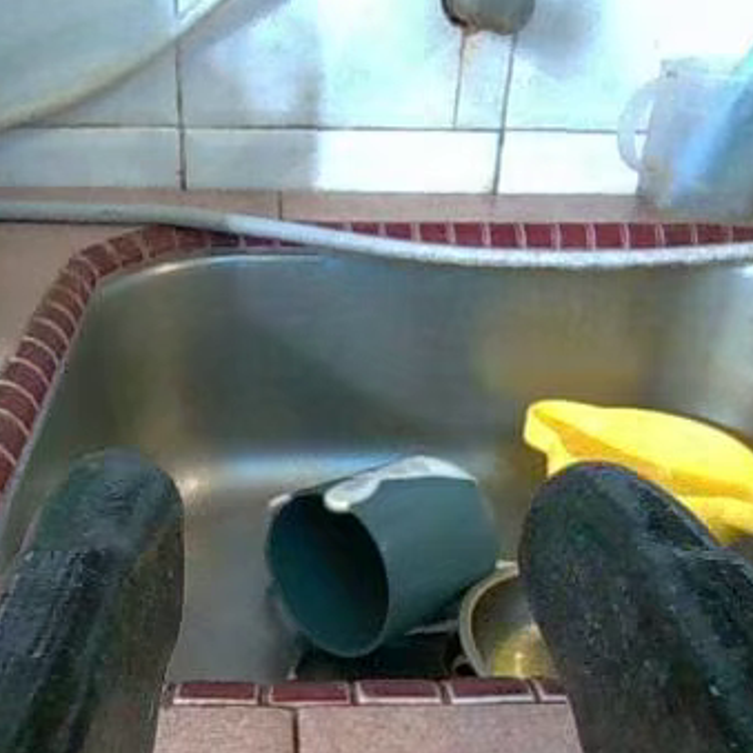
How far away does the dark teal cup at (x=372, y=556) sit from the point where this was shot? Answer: 41.8 cm
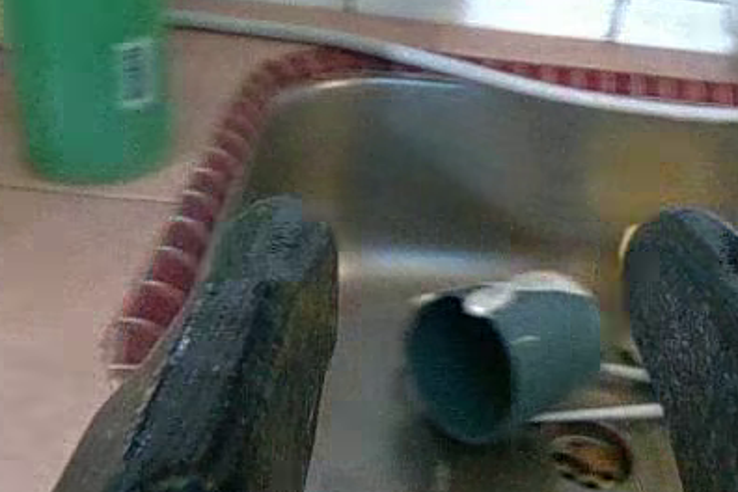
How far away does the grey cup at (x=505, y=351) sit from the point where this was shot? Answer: 39.0 cm
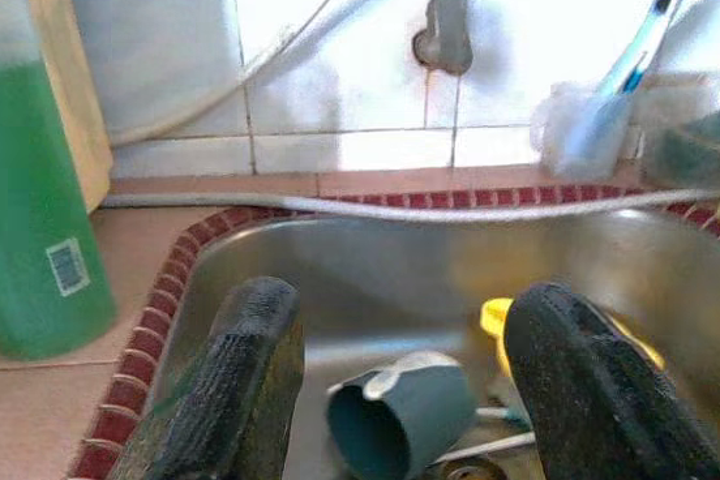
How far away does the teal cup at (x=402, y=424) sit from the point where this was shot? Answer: 34.5 cm
